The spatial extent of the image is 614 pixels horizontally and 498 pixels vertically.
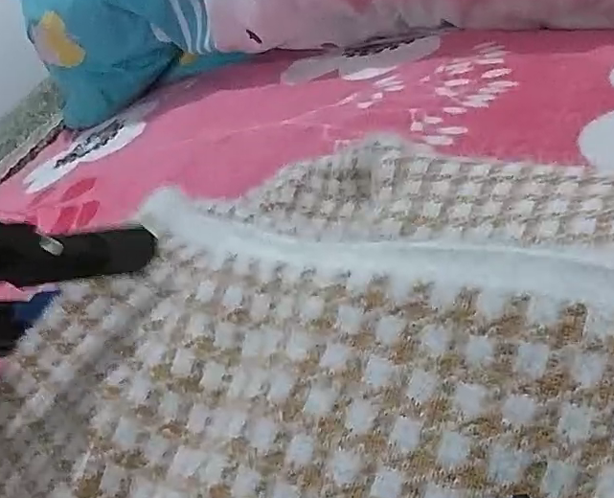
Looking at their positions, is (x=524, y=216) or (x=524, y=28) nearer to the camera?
(x=524, y=216)

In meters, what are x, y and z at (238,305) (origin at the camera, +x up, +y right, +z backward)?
(-0.017, -0.022, -0.186)

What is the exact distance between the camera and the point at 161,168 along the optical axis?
1.677 ft

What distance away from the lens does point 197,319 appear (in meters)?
0.190

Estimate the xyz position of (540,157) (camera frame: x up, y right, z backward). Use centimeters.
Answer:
(5.0, 11.5, -28.2)

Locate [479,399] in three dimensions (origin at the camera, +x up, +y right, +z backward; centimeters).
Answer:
(-3.4, 3.9, -12.7)

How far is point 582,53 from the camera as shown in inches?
15.25

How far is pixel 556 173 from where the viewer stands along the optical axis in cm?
19.1

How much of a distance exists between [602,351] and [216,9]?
0.605 m

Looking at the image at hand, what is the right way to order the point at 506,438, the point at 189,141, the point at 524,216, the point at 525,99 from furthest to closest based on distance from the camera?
1. the point at 189,141
2. the point at 525,99
3. the point at 524,216
4. the point at 506,438

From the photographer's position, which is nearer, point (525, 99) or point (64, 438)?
point (64, 438)

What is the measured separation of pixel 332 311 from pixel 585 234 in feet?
0.250

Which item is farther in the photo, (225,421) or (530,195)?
(530,195)

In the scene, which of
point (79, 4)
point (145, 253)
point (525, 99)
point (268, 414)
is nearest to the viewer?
point (268, 414)

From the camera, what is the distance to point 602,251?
148 mm

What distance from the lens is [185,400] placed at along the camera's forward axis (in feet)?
0.556

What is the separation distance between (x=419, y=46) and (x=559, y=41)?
14.0 cm

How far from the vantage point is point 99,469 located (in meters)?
0.166

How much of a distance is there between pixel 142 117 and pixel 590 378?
0.736 meters

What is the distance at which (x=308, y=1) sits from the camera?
0.546 m

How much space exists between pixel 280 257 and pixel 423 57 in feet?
1.177

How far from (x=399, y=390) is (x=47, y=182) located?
2.254 feet

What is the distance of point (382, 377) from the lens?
0.465 feet
